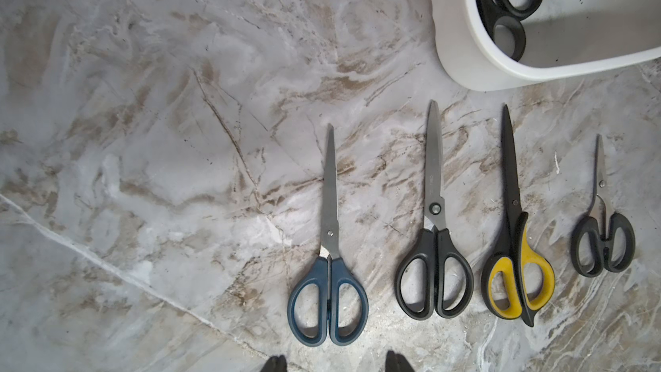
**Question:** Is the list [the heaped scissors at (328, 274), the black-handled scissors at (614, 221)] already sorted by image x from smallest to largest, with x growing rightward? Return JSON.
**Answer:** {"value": "yes"}

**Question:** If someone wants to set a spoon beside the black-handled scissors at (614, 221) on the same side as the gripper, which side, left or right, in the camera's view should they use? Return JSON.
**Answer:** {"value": "left"}

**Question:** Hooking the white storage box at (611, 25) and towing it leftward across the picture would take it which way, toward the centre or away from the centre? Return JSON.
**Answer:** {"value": "toward the centre"}

